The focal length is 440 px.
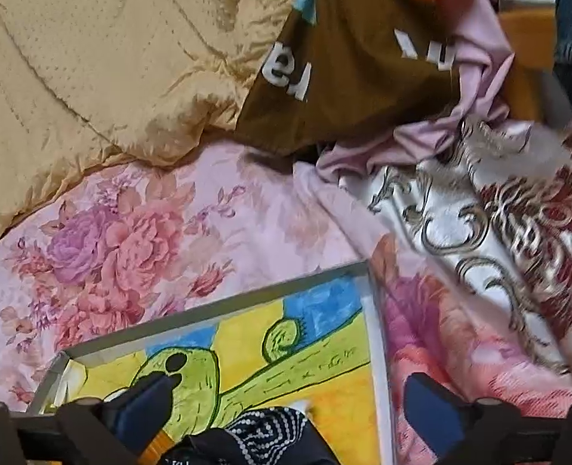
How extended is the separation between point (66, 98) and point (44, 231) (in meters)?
0.276

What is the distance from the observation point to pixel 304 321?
1.184ft

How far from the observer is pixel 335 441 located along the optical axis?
0.836 feet

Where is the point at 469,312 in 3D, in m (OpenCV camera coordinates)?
(0.111, 0.047, 0.248)

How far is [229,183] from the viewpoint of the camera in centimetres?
60.5

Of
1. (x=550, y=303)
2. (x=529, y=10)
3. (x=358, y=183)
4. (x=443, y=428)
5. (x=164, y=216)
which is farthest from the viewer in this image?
(x=164, y=216)

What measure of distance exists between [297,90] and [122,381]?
1.392ft

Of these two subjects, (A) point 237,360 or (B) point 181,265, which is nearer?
(A) point 237,360

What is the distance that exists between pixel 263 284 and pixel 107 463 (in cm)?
38.9

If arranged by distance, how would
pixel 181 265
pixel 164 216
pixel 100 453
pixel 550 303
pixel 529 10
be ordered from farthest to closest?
1. pixel 164 216
2. pixel 181 265
3. pixel 529 10
4. pixel 550 303
5. pixel 100 453

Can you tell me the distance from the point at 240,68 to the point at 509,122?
1.354 feet

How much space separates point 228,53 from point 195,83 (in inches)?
4.89

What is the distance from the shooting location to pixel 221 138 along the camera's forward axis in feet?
2.180

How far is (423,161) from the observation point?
1.324 ft

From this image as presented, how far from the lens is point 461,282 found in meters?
0.282

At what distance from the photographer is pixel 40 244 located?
0.640 metres

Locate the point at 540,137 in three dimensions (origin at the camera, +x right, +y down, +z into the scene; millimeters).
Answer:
(196, -78, 298)

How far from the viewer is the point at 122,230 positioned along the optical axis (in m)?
0.620

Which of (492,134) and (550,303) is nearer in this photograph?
(550,303)

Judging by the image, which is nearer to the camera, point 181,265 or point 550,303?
point 550,303

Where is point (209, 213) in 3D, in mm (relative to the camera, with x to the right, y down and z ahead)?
(-102, -26, 584)

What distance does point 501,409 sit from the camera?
0.085m

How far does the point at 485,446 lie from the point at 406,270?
0.861 feet
